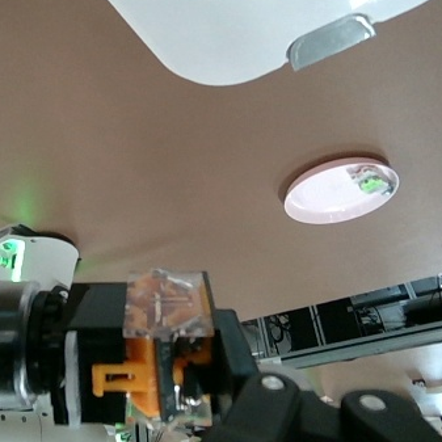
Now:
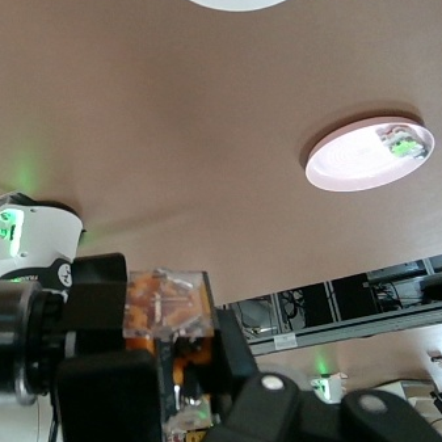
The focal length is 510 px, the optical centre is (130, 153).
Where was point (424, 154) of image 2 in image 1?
[390, 190]
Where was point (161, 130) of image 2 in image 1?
[153, 169]
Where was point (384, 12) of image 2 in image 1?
[348, 70]
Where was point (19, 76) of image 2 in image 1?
[26, 122]
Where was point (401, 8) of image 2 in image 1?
[363, 67]
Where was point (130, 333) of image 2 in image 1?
moved
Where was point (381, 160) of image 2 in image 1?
[351, 196]
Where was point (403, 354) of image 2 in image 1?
[385, 378]
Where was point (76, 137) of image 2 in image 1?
[76, 174]
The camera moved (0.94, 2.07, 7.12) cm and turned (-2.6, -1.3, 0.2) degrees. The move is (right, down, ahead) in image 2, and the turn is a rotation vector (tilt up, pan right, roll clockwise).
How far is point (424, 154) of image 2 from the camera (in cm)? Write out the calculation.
Same point in image 1: (390, 190)
Lens distortion: small
With the camera's turn undone = (390, 190) rotated by (2.6, 1.3, -0.2) degrees = (404, 166)
Parallax in x = 404 - 424 = -20 px
Pixels from centre = 404 - 130 = 274 px
Depth = (focal length * move right - pixels from centre * move ahead) / parallax = (510 * 0.94 - 274 * 7.12) / (-20) = (479.4 - 1950.88) / (-20) = -1471.48 / (-20) = 73.6 cm
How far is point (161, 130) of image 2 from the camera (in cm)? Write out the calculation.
Same point in image 1: (153, 169)
Lens distortion: small
With the camera's turn undone = (153, 169) rotated by (2.6, 1.3, -0.2) degrees = (165, 146)
Parallax in y = 146 - 130 = 16 px
Pixels from centre = 146 - 153 = -7 px
Depth = (focal length * move down - pixels from centre * move ahead) / parallax = (510 * 2.07 - (-7) * 7.12) / 16 = (1055.7 - (-49.84)) / 16 = 1105.54 / 16 = 69.1 cm
